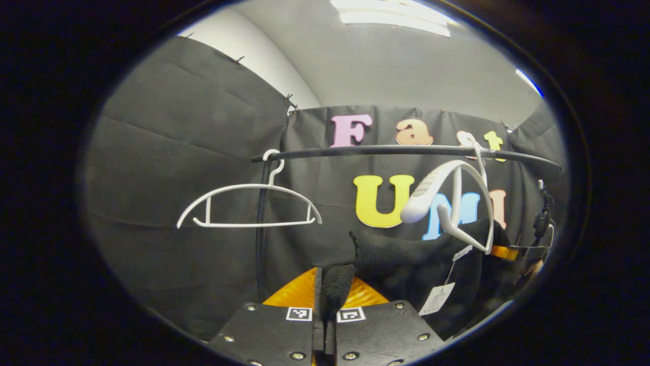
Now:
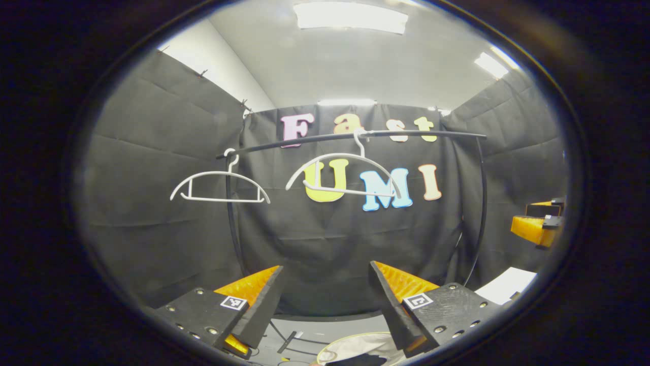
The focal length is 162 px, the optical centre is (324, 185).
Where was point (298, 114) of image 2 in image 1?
[352, 115]
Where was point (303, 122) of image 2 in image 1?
[359, 124]
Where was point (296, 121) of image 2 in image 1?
[350, 122]
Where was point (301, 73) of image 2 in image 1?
[354, 79]
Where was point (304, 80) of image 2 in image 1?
[357, 87]
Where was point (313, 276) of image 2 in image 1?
hidden
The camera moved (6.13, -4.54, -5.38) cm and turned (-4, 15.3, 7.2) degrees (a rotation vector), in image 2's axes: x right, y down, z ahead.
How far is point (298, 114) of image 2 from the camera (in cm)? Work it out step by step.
Same point in image 1: (352, 115)
Lens distortion: too large to triangulate
Depth ≈ 111.6 cm
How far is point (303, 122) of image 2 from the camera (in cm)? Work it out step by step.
Same point in image 1: (359, 124)
Lens distortion: too large to triangulate
Depth ≈ 110.1 cm
